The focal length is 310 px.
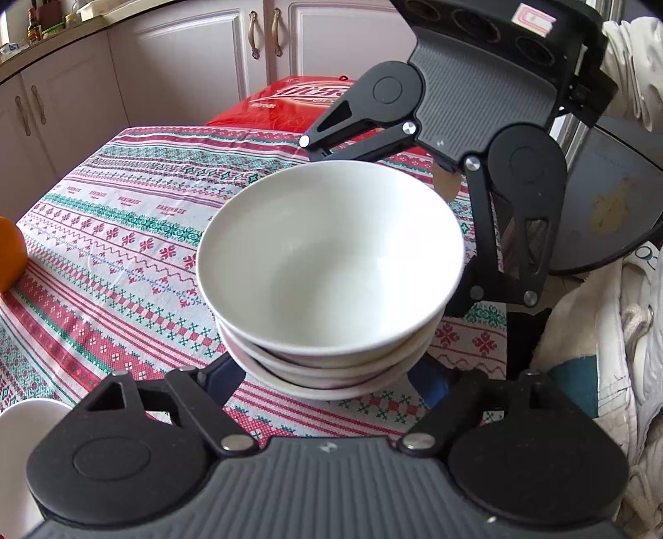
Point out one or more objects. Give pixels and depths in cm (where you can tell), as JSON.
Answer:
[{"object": "red box", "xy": [298, 104], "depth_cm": 46.6}, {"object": "patterned tablecloth", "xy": [124, 249], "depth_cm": 23.8}, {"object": "dark round table", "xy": [609, 207]}]

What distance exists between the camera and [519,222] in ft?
0.398

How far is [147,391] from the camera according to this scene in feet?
0.278

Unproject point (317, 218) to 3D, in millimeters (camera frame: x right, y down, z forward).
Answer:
(-6, -33, 166)

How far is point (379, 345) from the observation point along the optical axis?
0.294ft

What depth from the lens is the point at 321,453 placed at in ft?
0.178

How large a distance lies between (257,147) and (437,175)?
24.3 centimetres

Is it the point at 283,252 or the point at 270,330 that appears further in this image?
the point at 283,252

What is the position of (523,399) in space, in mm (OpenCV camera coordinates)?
(59, 37, 75)

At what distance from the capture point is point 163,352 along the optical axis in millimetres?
180

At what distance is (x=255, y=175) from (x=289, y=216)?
6.67 inches

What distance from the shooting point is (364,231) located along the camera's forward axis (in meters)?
0.165

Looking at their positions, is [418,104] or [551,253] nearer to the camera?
[551,253]

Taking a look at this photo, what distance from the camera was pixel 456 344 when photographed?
19.0 centimetres

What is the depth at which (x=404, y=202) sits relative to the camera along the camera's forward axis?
146 mm

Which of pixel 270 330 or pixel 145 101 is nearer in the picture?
pixel 270 330

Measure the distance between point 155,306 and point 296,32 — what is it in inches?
29.58

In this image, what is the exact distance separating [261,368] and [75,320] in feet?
0.645
